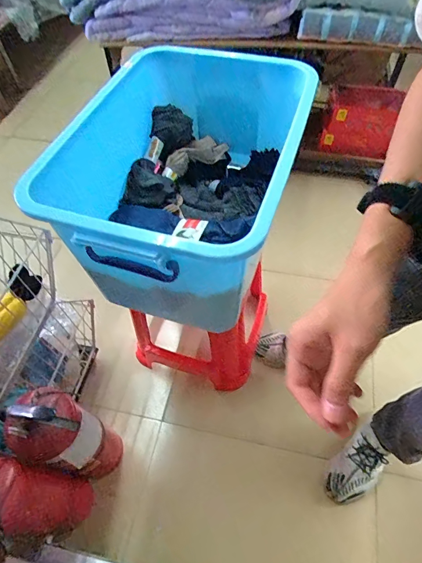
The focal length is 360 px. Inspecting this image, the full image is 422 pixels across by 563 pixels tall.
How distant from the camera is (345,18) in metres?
1.025

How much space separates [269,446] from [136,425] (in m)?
0.378

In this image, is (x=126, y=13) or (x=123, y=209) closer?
(x=123, y=209)

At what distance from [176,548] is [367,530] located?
468mm

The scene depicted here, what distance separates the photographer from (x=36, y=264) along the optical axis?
0.754 meters

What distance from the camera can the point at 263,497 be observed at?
0.927 meters

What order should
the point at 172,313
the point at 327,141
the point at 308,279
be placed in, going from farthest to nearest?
the point at 327,141, the point at 308,279, the point at 172,313

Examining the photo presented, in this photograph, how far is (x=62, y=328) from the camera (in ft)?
3.016

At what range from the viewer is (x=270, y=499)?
0.923 meters

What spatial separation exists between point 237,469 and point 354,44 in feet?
4.167

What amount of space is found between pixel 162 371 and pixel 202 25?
1.060 meters

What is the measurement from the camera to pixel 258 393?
40.63 inches

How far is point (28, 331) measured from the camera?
2.526ft

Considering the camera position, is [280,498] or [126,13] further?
[126,13]

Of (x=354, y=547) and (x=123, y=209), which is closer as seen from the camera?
(x=123, y=209)

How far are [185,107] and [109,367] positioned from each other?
0.756m

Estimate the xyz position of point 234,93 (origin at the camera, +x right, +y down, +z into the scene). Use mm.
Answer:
(51, -403, 769)

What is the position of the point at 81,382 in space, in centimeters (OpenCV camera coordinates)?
(-36.7, 28.6, 99.9)

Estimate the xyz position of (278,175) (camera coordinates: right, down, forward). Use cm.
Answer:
(9.3, -14.6, 49.3)

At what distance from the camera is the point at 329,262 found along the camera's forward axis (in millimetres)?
1319

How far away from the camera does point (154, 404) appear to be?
1.045 metres

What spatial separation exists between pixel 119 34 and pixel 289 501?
1.551 m

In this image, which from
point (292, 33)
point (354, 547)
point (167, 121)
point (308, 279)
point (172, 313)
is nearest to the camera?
point (172, 313)
